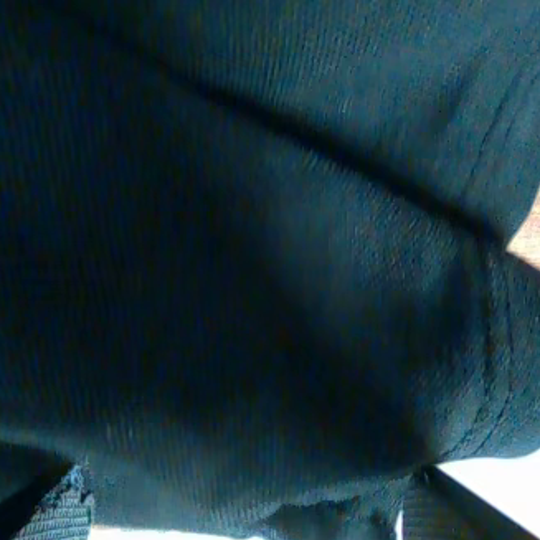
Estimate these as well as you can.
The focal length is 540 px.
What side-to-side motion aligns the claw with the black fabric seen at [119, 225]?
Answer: left by 0.017 meters
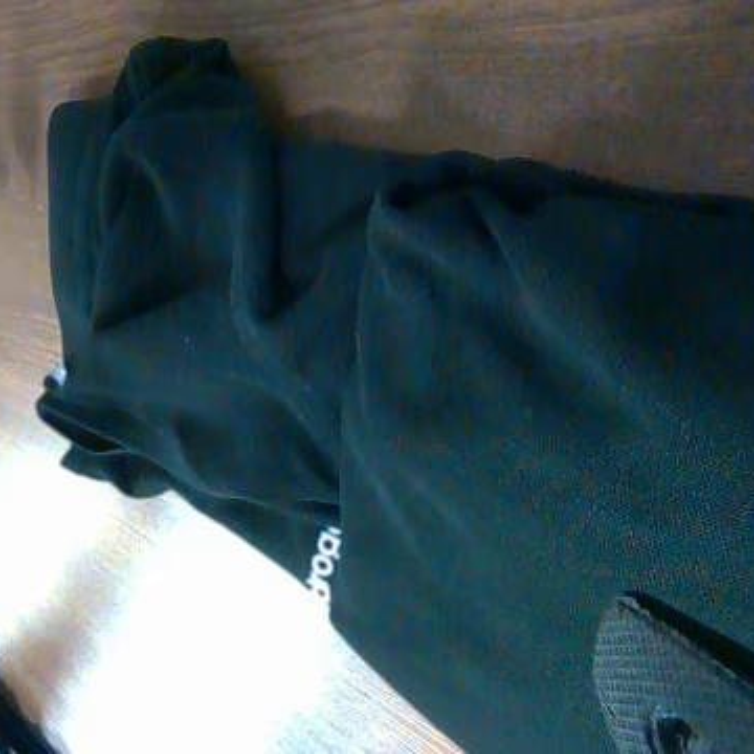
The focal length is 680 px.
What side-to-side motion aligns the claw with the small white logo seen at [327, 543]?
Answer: right by 0.012 meters
